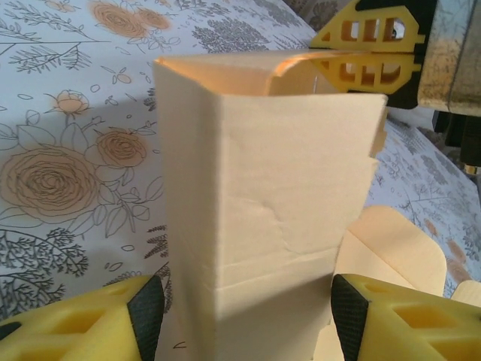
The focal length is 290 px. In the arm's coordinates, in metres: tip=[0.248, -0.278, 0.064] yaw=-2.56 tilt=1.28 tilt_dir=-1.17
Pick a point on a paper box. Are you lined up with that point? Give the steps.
Paper box: pixel (269, 165)
Going straight down, the gripper lands at: (248, 288)
Error right in the picture ≈ -0.020 m, after correcting for the viewing angle (in raw pixels, the point is right of the landing spot)
Error up in the picture ≈ 0.006 m
Picture right, in the arm's axes = (cos(yaw), sin(yaw)) = (cos(-2.56), sin(-2.56)) = (-0.836, -0.549)
Picture up, in the arm's axes = (-sin(yaw), cos(yaw)) = (0.549, -0.836)
Move = error right × picture right + error up × picture up = -0.020 × (-0.836, -0.549) + 0.006 × (0.549, -0.836) = (0.020, 0.006) m
Target = tip + move = (0.248, -0.278) + (0.020, 0.006) = (0.268, -0.272) m
Distance to move = √(0.020² + 0.006²) = 0.021 m
Lined up (within 0.02 m)? 0.021 ≥ 0.02, so no
